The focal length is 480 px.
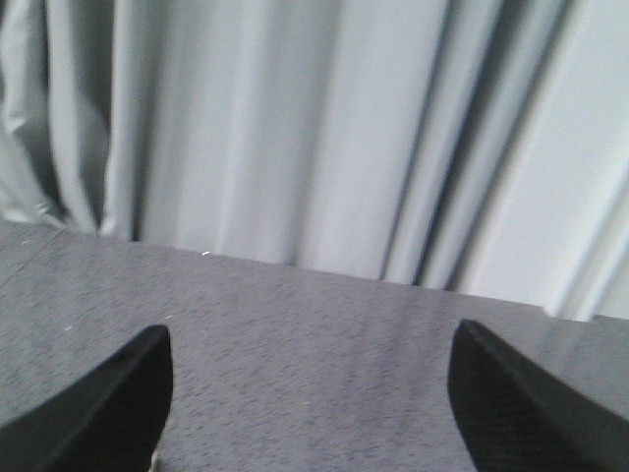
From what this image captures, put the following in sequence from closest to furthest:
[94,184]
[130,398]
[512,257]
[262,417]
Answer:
[130,398], [262,417], [94,184], [512,257]

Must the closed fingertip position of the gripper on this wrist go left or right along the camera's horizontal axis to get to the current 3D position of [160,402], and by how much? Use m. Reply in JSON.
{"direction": "left", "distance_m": 0.034}

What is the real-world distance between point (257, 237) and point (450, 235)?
262 millimetres

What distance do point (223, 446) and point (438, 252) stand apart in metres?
0.397

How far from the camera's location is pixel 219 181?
2.067 feet

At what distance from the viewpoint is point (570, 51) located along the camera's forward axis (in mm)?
551

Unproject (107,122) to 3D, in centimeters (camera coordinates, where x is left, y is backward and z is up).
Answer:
(25.8, -59.5, 12.7)

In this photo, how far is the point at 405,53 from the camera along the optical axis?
1.809ft

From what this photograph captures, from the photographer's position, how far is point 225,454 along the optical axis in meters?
0.379

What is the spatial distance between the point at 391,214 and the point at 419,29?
0.226 m

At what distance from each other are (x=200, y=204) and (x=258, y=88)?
182 millimetres

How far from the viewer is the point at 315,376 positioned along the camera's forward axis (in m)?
0.478

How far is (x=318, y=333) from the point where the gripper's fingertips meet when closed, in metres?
0.433

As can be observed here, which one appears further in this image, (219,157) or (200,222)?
(200,222)

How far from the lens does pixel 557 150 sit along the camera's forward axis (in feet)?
1.967

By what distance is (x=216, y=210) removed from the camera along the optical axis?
647 mm

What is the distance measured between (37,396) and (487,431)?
410 mm

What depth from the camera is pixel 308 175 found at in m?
0.628

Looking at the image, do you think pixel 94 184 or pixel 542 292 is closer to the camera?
pixel 94 184

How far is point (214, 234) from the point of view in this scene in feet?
2.160

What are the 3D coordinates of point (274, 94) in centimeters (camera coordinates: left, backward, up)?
(5.1, -57.1, 15.5)

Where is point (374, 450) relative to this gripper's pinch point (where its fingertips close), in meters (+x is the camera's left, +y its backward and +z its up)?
(-0.047, -0.293, -0.159)

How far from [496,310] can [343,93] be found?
14.20 inches

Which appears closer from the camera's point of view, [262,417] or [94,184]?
[262,417]

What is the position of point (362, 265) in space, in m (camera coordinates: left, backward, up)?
(-0.062, -0.673, -0.055)

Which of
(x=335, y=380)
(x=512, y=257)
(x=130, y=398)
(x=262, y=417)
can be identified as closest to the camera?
(x=130, y=398)

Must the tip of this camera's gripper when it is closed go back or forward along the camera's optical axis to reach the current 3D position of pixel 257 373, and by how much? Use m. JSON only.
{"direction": "forward", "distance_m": 0.349}
